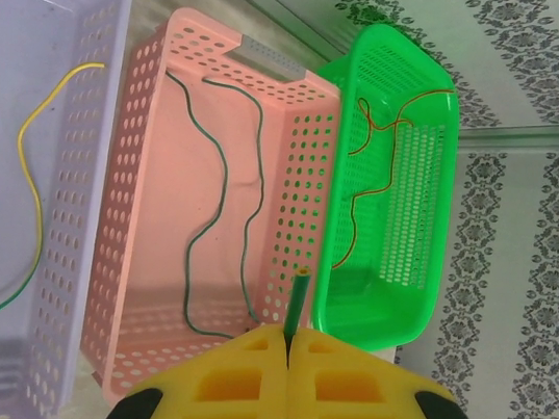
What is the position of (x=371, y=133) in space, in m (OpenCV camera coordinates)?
(0.135, -0.112, 0.599)

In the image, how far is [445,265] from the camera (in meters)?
0.776

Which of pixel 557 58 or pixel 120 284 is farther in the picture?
pixel 557 58

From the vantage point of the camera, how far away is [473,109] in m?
0.686

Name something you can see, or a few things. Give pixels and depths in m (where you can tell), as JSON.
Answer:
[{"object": "pink basket", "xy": [220, 32], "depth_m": 0.319}, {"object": "orange-red cable", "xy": [392, 161]}, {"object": "yellow-green cable", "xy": [33, 187]}, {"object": "green basket", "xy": [396, 43], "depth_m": 0.469}, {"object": "dark green cable", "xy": [226, 176]}]

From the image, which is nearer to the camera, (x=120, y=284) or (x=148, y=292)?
(x=120, y=284)

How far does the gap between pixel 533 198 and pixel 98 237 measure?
68.7 centimetres

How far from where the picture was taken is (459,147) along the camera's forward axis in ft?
2.569

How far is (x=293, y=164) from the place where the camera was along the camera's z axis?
0.465 m

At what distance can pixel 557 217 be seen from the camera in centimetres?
66.3

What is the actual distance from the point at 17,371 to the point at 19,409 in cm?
2.8

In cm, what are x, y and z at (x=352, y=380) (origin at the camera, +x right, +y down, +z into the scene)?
(1.3, 3.0, 7.3)

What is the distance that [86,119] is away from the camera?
0.285 metres

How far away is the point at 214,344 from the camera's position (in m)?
0.423

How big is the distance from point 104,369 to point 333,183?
25.9cm

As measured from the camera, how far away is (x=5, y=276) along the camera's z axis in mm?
307

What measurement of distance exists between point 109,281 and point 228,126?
20.2cm

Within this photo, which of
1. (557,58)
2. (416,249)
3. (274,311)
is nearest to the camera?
(274,311)
